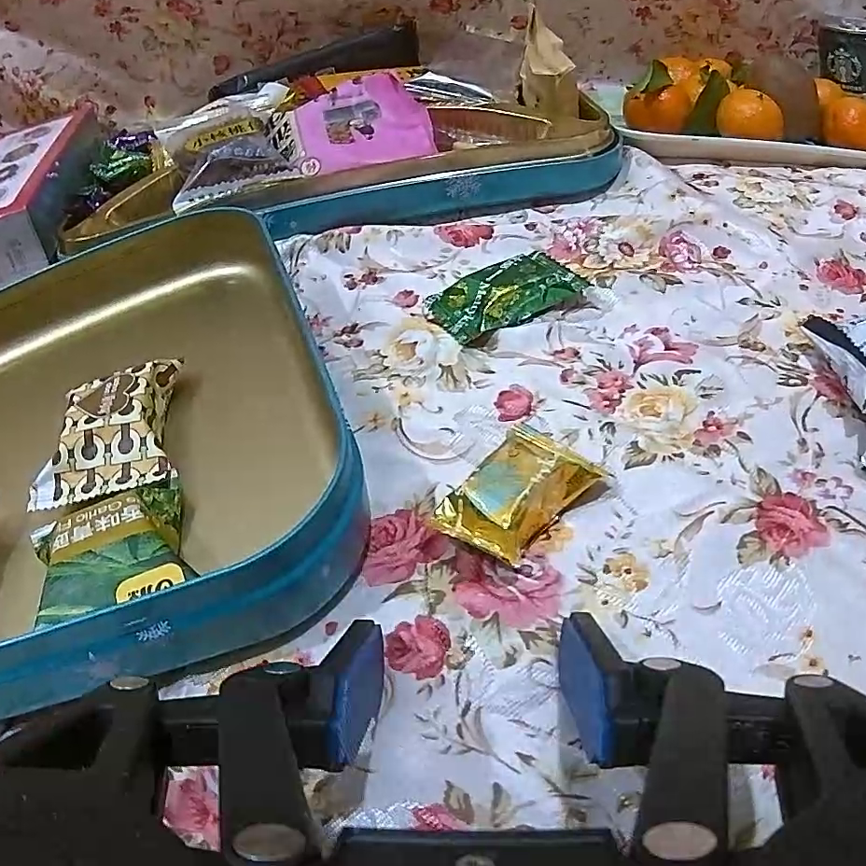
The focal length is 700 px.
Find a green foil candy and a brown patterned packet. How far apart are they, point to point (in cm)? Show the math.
Green foil candy: pixel (504, 294), depth ≈ 24.8 cm
Brown patterned packet: pixel (109, 450), depth ≈ 20.4 cm
Difference in the image plane ≈ 14.1 cm
Depth difference = 24.8 - 20.4 = 4.4 cm
Distance = √(difference in the image plane² + depth difference²) = √(14.1² + 4.4²) = 14.8 cm
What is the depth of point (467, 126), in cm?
33.3
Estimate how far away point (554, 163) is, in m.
0.310
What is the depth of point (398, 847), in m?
0.060
